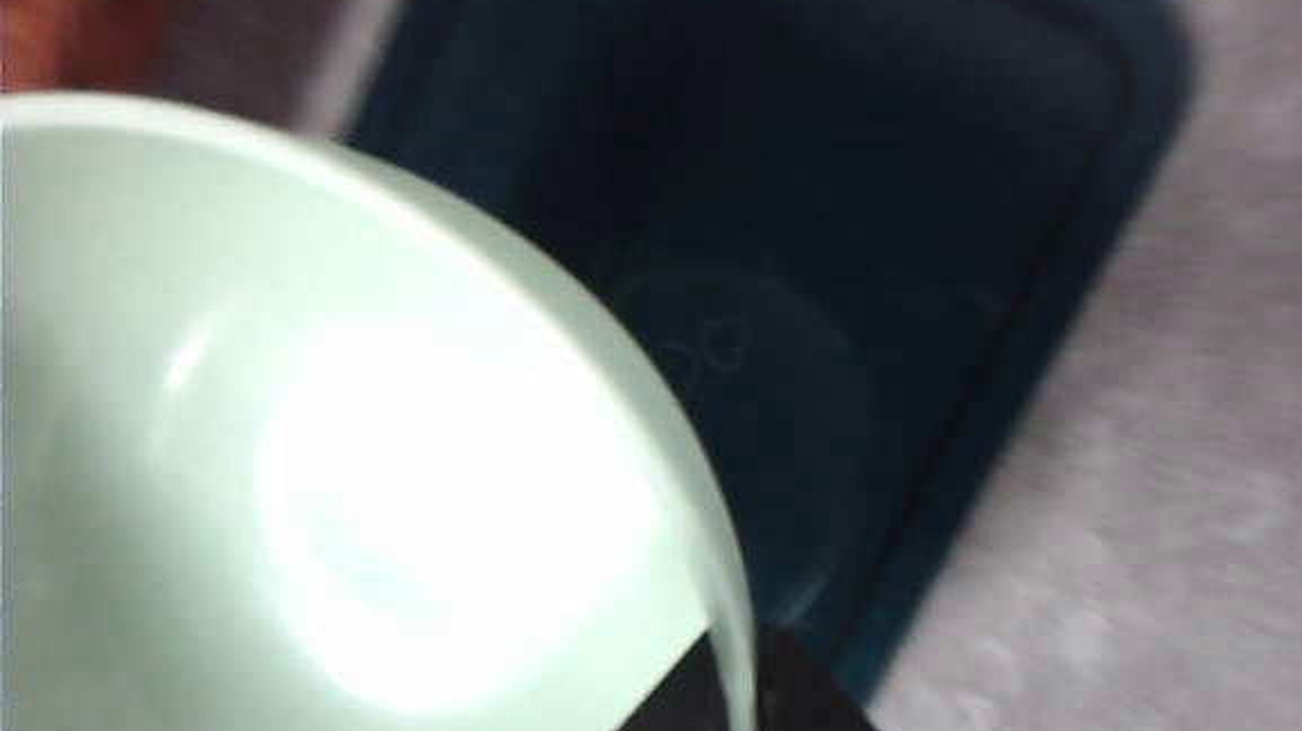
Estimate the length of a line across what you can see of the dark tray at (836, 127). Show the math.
Physical span ~ 15.1 cm
Opposite edges: (405, 14), (1043, 362)
Span in pixels = sqrt((1043 - 405)**2 + (362 - 14)**2) = 727 px
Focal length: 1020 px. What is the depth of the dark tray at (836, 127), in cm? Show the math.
Depth = focal length * physical span / span in pixels = 1020 * 15.1 / 727 = 21.2 cm
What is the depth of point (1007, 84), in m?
0.197
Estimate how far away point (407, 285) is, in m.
0.138
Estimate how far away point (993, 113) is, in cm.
19.8
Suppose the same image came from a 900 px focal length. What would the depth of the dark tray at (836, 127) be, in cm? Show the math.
Depth = focal length * physical span / span in pixels = 900 * 15.1 / 727 = 18.7 cm
